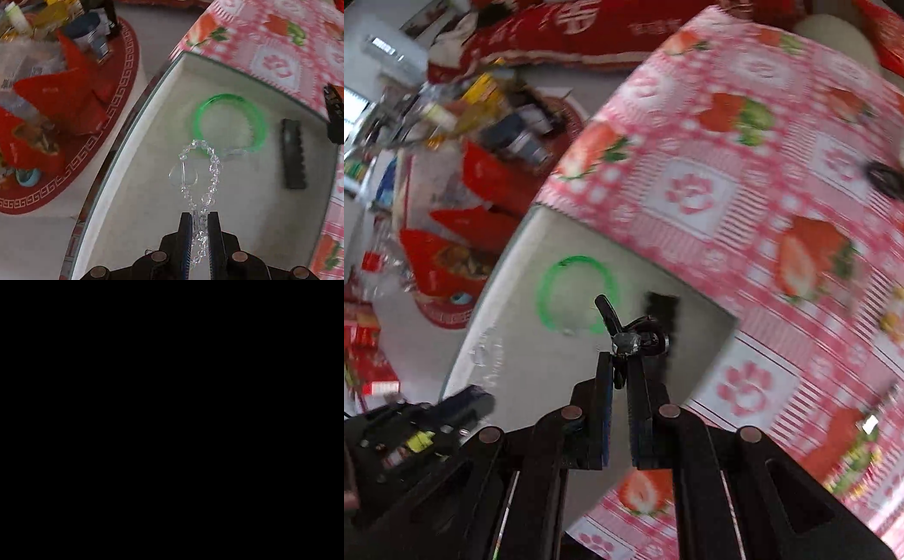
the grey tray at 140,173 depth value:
19.6 centimeters
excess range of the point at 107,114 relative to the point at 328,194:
30.6 centimeters
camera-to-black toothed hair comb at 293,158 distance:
18.7 centimeters
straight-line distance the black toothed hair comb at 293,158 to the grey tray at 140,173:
16.6 centimeters
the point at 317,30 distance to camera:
28.7 centimeters
